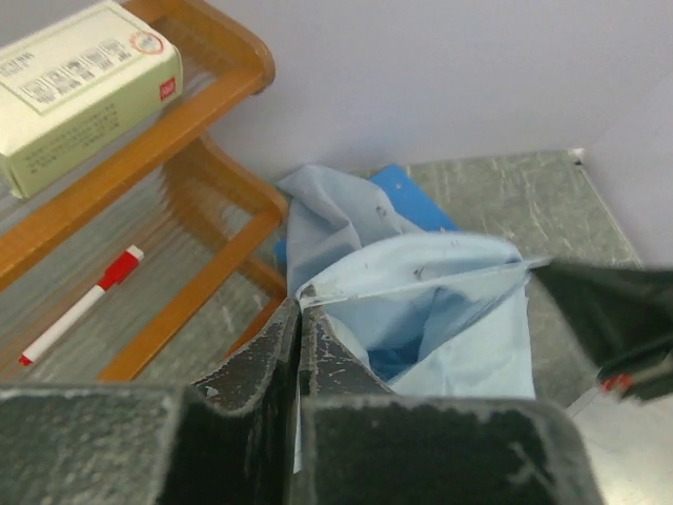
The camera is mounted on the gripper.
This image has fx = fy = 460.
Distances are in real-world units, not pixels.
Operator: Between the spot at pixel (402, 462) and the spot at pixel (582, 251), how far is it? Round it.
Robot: I'd say 0.78 m.
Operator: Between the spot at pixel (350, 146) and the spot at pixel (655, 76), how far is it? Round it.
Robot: I'd say 0.48 m.
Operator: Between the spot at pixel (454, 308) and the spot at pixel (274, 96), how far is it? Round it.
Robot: I'd say 0.37 m.
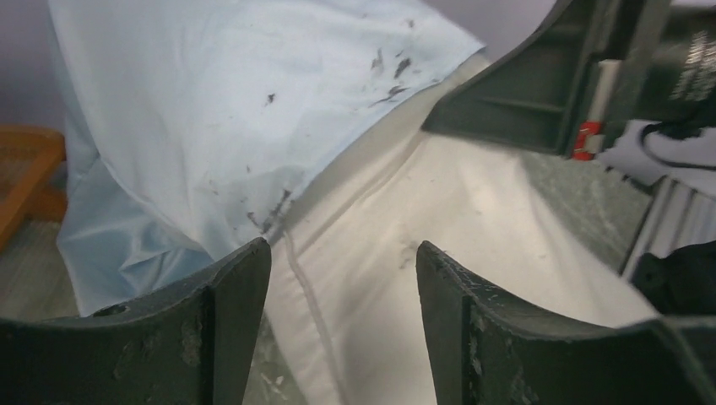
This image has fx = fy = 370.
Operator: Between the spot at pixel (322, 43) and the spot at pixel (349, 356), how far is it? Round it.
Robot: I'd say 0.18 m.
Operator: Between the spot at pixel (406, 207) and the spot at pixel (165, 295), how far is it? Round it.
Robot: I'd say 0.14 m.
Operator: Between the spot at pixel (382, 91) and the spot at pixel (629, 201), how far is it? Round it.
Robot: I'd say 0.59 m.
